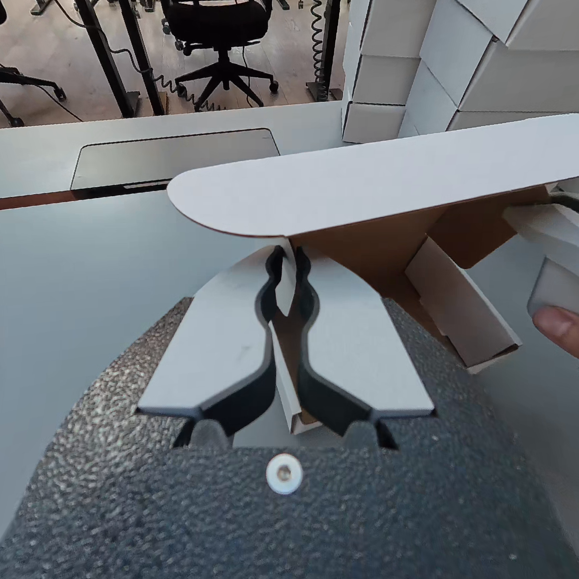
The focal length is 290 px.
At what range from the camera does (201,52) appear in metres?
2.299

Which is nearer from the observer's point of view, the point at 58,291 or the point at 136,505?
the point at 136,505

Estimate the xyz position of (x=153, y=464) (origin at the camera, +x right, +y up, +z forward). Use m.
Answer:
(-0.024, -0.030, 0.052)

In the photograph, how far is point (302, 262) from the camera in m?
0.115

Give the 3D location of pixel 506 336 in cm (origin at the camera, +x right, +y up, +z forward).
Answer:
(14.2, -2.9, 19.7)

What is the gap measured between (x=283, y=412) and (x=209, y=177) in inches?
6.78

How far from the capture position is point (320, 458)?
2.08 inches

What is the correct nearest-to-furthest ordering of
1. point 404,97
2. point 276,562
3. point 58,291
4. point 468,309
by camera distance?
1. point 276,562
2. point 468,309
3. point 58,291
4. point 404,97

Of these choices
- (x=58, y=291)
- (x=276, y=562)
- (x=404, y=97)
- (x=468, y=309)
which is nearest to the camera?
(x=276, y=562)

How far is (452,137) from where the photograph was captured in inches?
4.74

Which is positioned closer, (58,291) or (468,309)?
(468,309)

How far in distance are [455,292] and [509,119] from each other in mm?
176

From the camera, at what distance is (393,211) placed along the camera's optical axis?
97mm

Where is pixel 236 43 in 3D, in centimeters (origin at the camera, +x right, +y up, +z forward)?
(-29.0, 133.7, 149.9)

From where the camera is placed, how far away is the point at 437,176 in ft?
0.349

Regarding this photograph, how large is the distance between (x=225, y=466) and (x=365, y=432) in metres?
0.027

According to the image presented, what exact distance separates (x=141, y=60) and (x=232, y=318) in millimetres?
1965

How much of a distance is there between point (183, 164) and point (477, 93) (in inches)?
12.59

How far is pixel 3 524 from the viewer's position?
17.7 cm

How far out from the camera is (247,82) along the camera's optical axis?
1.978 meters

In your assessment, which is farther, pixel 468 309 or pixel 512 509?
pixel 468 309

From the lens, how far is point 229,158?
37.5 centimetres

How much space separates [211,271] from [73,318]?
4.70 inches
